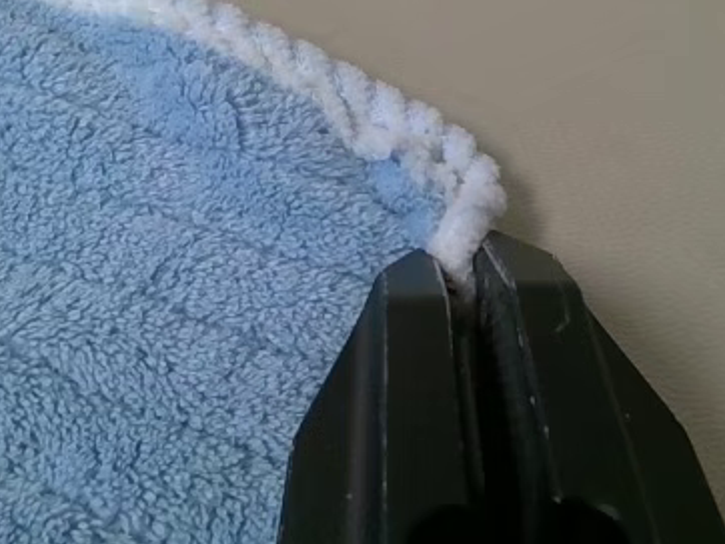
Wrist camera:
The camera is separated from the white edging located at 459,205 by 96mm.
Looking through the camera, pixel 5,335 is about 98mm away.
Along the camera's viewing axis, pixel 37,311 is 99mm out.
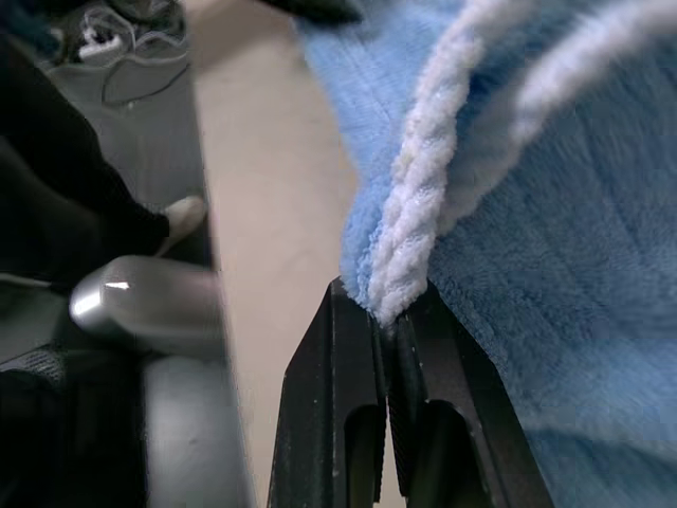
The camera is separated from pixel 294,400 by 63mm.
Looking through the camera, pixel 402,163 is about 72mm away.
Along the camera's viewing axis, the white edging located at 407,249 is 71mm out.
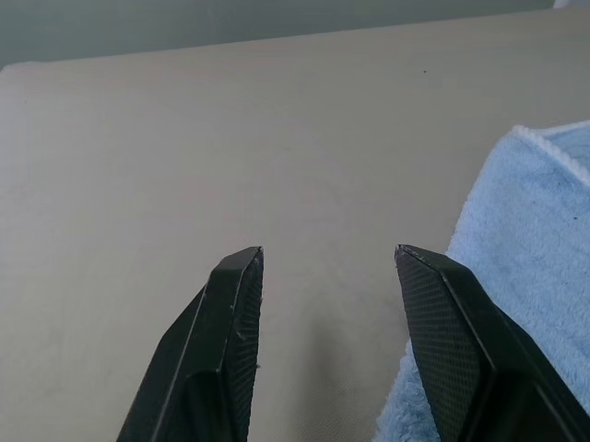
The camera is separated from pixel 175,350 by 63mm.
Looking through the camera, pixel 324,329 is about 151mm away.
Along the camera's viewing axis, the towel located at 536,230 is 155mm out.
